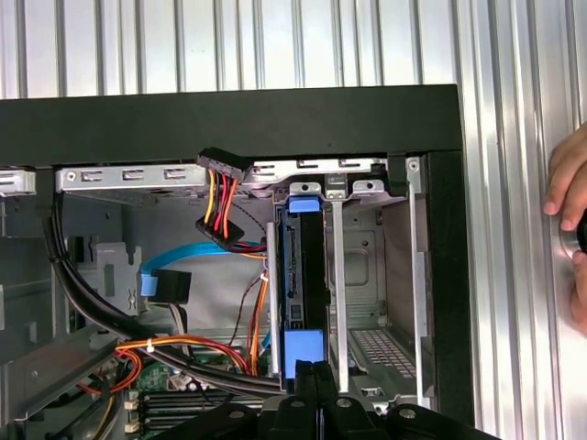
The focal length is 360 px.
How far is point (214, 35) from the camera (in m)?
0.369
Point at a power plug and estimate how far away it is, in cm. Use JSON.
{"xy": [222, 169], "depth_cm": 17.2}
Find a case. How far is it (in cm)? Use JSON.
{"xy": [228, 120], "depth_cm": 18.7}
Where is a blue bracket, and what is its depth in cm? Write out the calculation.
Pixel: (303, 351)
Opposite edges: (284, 354), (324, 354)
Size in pixels = 324 - 284 = 40 px
Physical size ≈ 2.2 cm
Depth = focal length × physical size / size in pixels = 360 × 2.2 / 40 = 19.8 cm
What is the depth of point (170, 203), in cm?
35.9
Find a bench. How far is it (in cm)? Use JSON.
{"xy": [514, 182], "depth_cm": 36.6}
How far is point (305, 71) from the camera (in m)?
0.369
